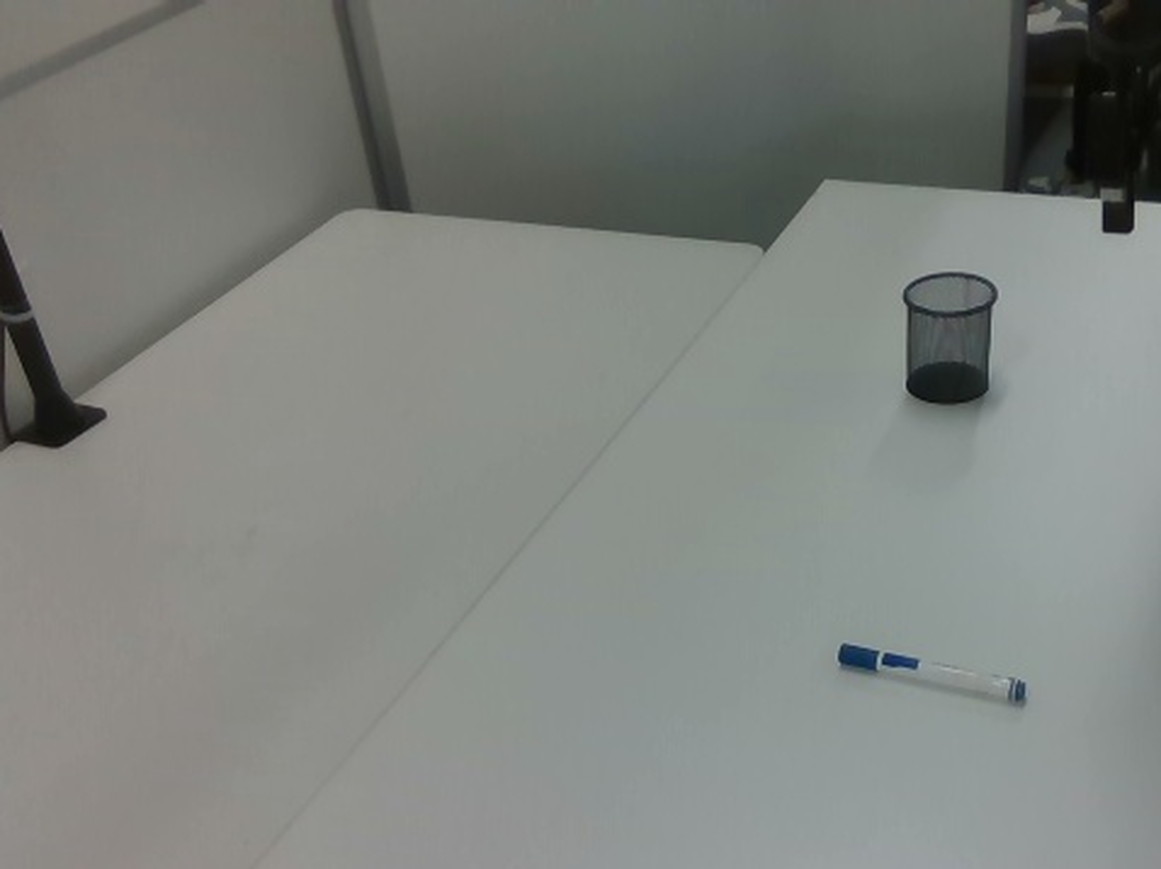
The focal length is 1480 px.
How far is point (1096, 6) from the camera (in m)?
1.00
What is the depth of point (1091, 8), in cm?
100.9
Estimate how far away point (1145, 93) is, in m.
1.02
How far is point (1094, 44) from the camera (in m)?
1.02
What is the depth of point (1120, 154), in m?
1.00
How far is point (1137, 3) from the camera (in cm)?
98.1
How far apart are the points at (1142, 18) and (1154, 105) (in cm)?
6.3
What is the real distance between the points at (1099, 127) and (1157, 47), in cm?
6.3
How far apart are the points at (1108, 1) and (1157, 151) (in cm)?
15.0
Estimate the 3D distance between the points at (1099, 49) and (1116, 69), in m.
0.02
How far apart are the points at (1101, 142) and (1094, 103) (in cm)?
2.6
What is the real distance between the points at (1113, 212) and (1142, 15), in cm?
13.1
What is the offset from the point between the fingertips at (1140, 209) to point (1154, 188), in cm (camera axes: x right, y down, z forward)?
1.9, -2.4, 3.0
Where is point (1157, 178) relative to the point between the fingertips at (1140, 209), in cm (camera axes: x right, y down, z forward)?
2.0, -3.0, 2.5
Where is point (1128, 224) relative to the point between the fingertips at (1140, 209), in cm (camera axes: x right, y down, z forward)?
-2.0, 2.1, -4.1
